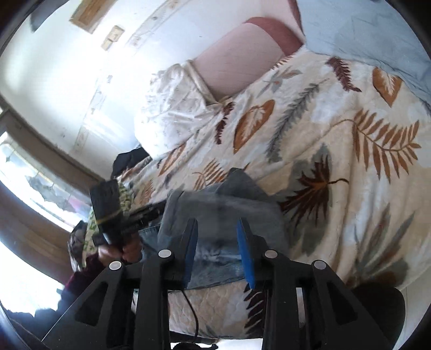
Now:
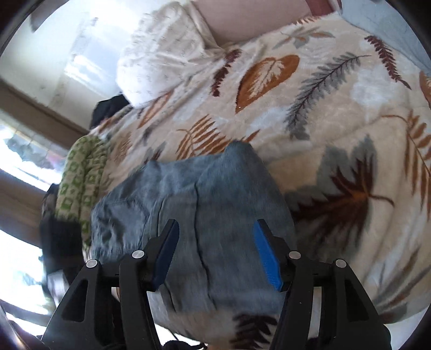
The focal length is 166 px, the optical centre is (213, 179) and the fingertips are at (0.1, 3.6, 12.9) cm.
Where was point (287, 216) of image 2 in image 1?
[271, 211]
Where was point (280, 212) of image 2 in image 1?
[266, 210]
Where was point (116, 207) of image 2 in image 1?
[146, 234]
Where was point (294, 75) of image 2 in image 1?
[271, 116]
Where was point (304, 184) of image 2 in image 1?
[280, 189]
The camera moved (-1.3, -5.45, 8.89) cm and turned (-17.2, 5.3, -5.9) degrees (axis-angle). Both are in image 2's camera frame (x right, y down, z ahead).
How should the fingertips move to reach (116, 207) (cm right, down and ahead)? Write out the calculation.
Match in image 1: (146, 234)
Lens distortion: significant, but it mostly cancels in the depth
With the camera's turn undone = (146, 234) rotated by (17.2, -5.3, 5.9) degrees = (128, 176)
Parallax in y = 176 − 207 = -31 px
Pixels from centre = 176 − 179 = -3 px
Depth = (focal length × move down − pixels from centre × move ahead) ÷ parallax = (166 × (-5.45) − (-3) × 8.89) ÷ (-31) = (-904.7 − (-26.67)) ÷ (-31) = -878.03 ÷ (-31) = 28.3 cm
Right of the camera ≈ -19.3 cm
Down from the camera ≈ 5.6 cm
From the fingertips = (right, down, depth) − fingertips = (-19.3, 5.6, 28.3) − (0.1, 3.6, 12.9) = (-19.4, 2.0, 15.4) cm
Between the fingers? no
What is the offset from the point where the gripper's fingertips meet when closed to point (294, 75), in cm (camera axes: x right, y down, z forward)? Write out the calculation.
Match in image 1: (271, 116)
Lens distortion: too large to triangulate
Depth by eye ≈ 21.5 cm
Right of the camera ≈ 13.6 cm
Down from the camera ≈ -17.6 cm
From the fingertips = (right, down, depth) − fingertips = (13.6, -17.6, 21.5) − (0.1, 3.6, 12.9) = (13.5, -21.2, 8.6) cm
Between the fingers? no
